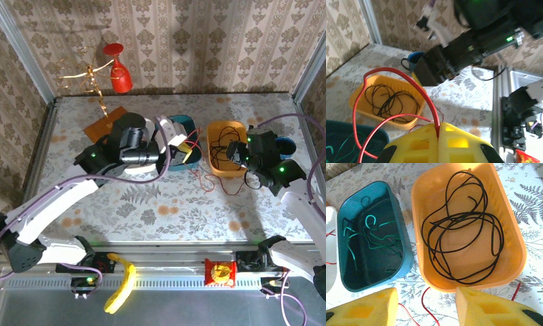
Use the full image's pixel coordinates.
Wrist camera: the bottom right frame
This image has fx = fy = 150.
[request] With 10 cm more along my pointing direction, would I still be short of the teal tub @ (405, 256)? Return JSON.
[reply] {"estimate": true}
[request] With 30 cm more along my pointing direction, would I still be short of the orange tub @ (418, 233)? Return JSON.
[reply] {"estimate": false}
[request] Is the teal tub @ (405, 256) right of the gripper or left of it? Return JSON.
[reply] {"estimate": "left"}
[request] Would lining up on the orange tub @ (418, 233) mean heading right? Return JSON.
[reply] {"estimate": false}
